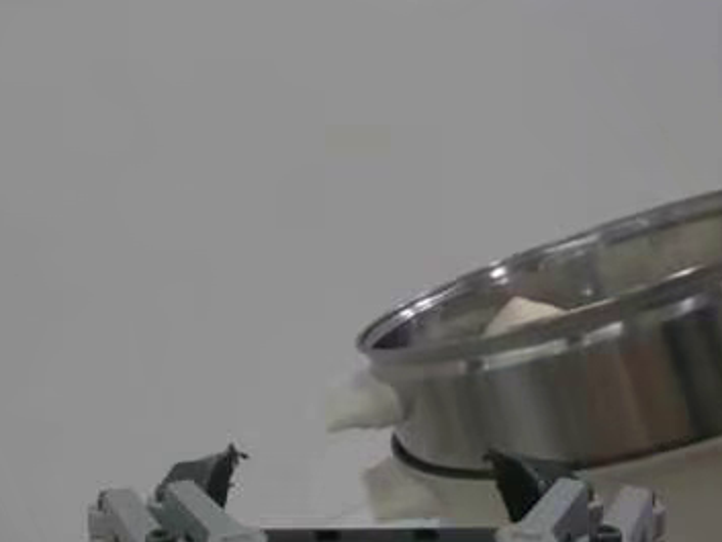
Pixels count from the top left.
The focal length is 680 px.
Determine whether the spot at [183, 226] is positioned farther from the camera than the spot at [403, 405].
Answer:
yep
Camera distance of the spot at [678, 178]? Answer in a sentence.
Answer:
The depth is 86.5cm.
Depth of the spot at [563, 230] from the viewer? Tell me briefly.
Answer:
81.7cm from the camera.
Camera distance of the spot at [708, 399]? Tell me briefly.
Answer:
Approximately 29.1cm.
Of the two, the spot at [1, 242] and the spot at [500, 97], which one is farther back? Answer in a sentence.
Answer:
The spot at [500, 97] is the more distant one.
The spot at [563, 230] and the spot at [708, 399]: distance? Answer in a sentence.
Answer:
That's roughly 54.3cm.
